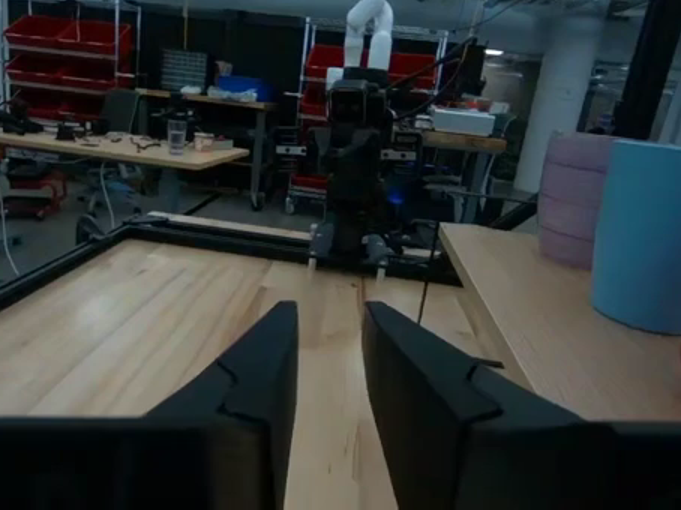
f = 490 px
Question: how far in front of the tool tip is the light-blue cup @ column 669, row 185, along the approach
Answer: 14.9 centimeters

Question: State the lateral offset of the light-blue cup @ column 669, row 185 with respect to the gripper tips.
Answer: right: 18.4 centimeters

